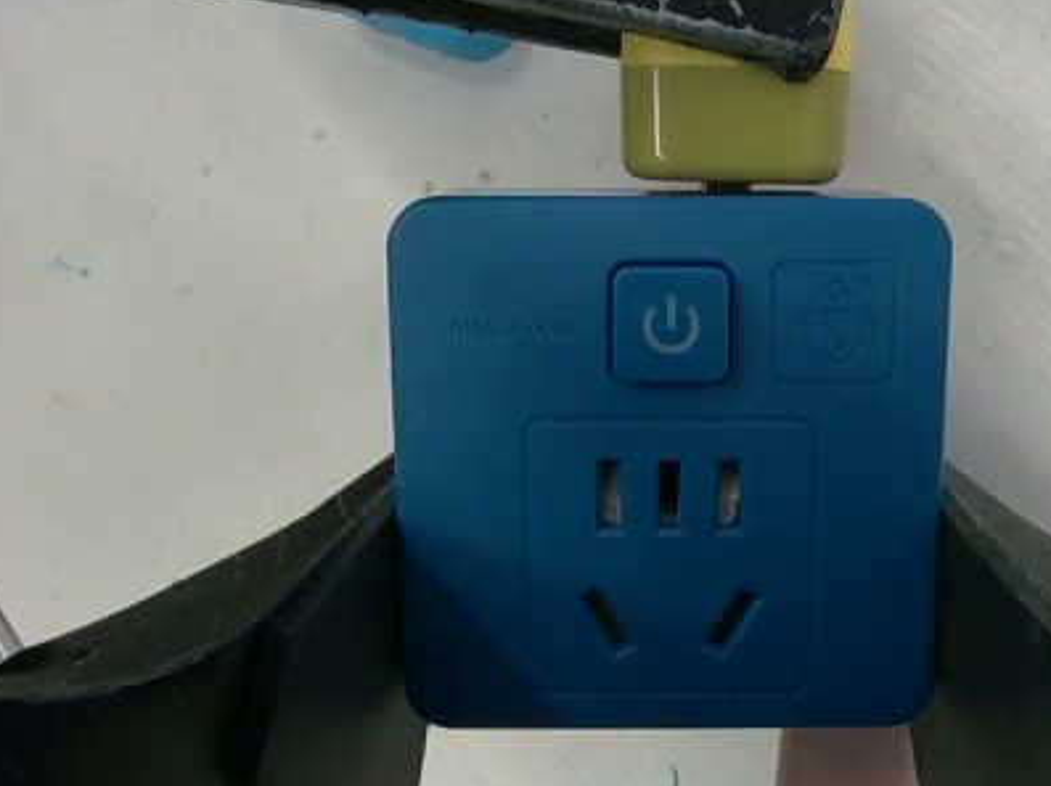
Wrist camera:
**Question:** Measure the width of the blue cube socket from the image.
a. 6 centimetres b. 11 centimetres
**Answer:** a

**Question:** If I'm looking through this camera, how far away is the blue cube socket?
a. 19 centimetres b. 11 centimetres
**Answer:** b

